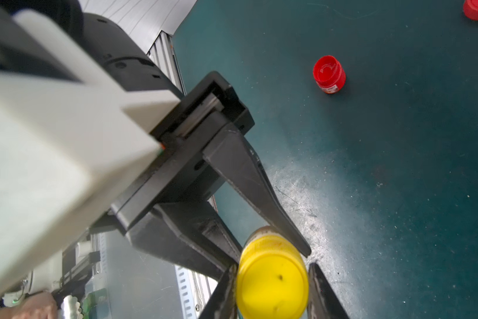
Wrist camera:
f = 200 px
For the longest reach from an image edge to the red paint jar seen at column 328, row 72, should the arm enter from the right or left edge?
Options: right | left
-> left
If this photo were flipped top to bottom, which half would the red paint jar appear in, right or left?
Options: left | right
-> right
If depth is the z coordinate along the optical axis, pointing away from the lens, is the depth of the red paint jar lower than that of the yellow lid?
Options: yes | no
-> no
A list sorted from nearest to farthest from the camera puts the yellow lid before the red paint jar. Is that order correct or wrong?
Options: correct | wrong
-> correct
